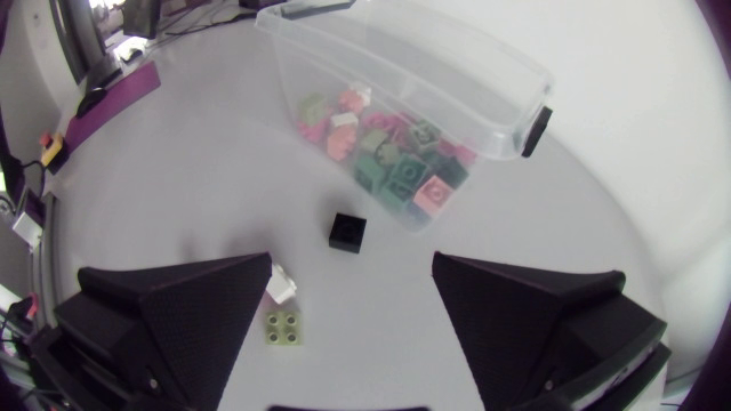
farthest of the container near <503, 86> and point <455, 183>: the container near <503, 86>
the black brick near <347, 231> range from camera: 25.6 cm
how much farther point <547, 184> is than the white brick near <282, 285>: 13.3 cm
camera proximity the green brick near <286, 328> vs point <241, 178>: the green brick near <286, 328>
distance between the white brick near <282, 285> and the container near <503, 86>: 30.7 cm
